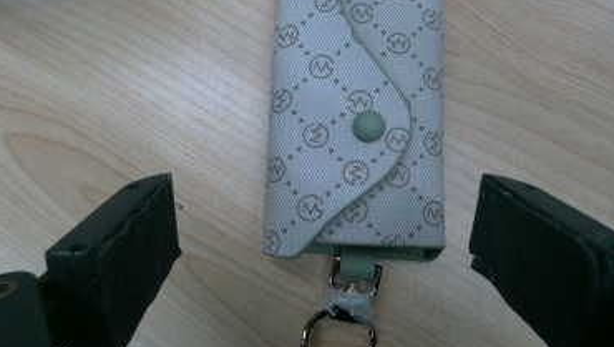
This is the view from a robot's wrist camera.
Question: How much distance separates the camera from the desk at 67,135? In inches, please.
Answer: 6

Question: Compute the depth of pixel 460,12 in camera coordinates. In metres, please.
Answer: 0.16

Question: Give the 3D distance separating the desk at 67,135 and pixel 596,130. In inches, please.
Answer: 9

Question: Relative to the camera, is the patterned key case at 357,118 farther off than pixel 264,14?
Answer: No

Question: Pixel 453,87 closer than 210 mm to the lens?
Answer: Yes

